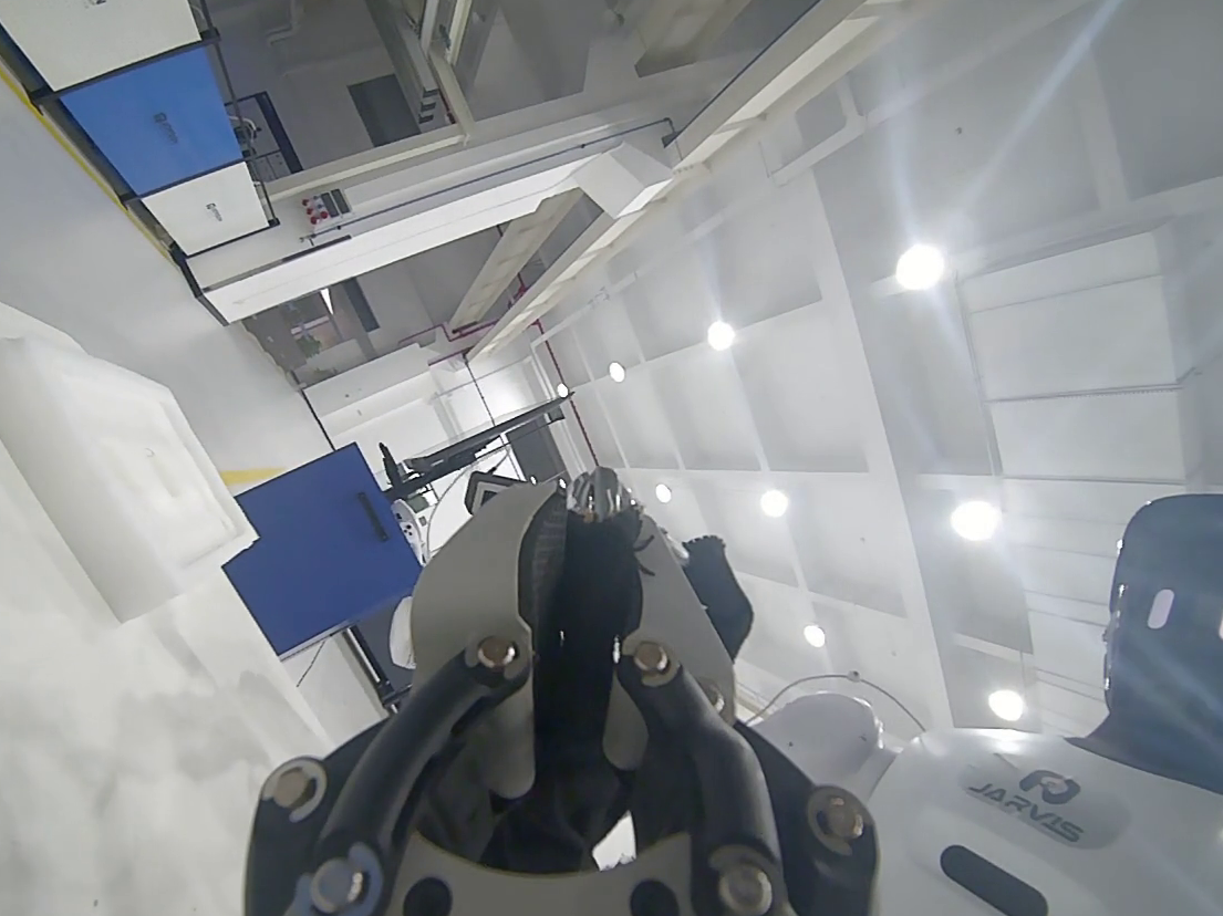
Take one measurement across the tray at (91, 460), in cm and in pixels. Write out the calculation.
Physical size ≈ 18.5 cm
Edge pixels: (38, 340), (184, 574)
Size in pixels = √((184 − 38)² + (574 − 340)²) = 276 px
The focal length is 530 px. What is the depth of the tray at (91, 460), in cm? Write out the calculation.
Distance = focal length × physical size / size in pixels = 530 × 18.5 / 276 = 35.5 cm
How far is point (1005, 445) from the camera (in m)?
3.57
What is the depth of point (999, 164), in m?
2.88
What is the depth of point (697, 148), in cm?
403.3
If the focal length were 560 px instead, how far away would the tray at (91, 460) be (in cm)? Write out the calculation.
Distance = focal length × physical size / size in pixels = 560 × 18.5 / 276 = 37.5 cm
